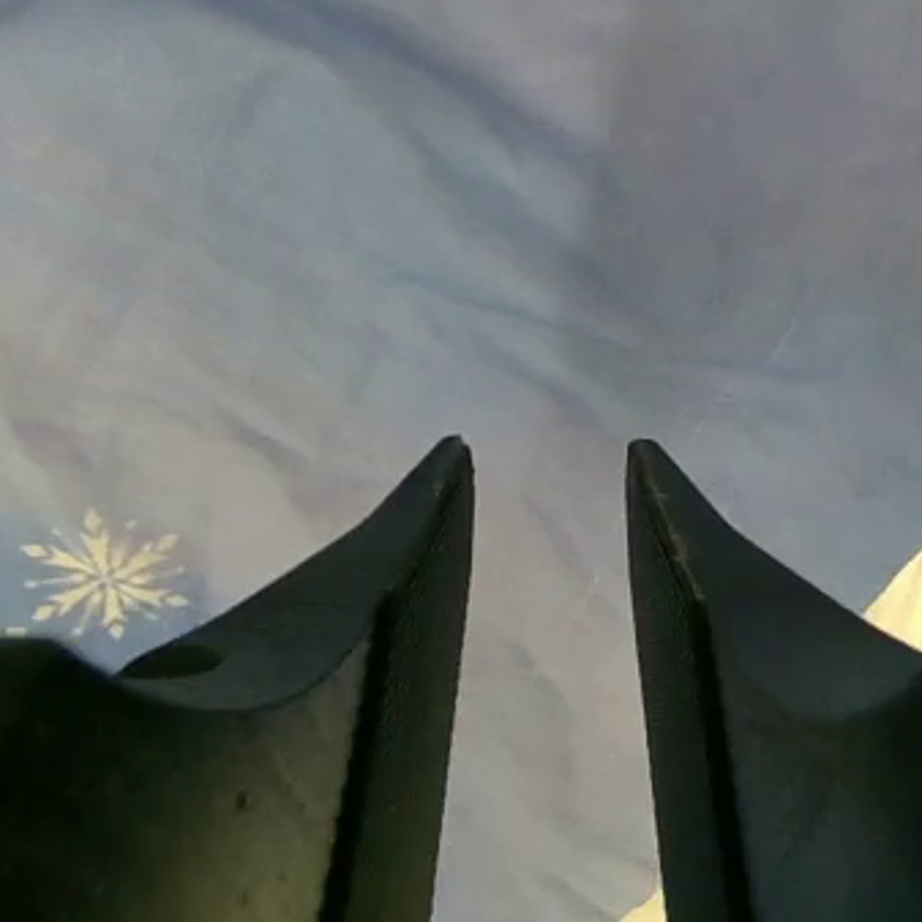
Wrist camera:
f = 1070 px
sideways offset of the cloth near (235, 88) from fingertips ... left: 6.0 centimetres
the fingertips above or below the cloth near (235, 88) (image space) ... below
